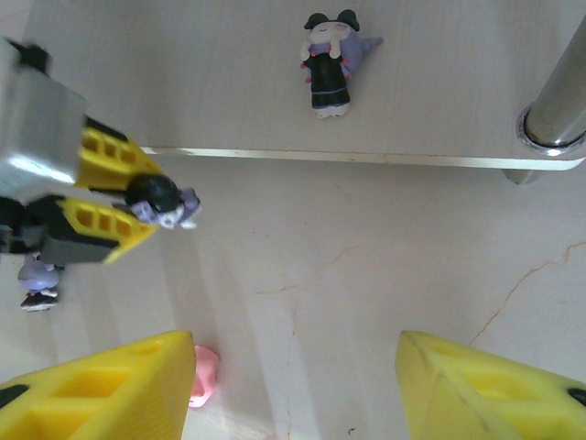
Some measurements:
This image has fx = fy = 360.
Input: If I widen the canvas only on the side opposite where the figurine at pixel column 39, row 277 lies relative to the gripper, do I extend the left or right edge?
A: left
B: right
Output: B: right
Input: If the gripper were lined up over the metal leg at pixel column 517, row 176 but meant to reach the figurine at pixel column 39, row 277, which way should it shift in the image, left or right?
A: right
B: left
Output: B: left
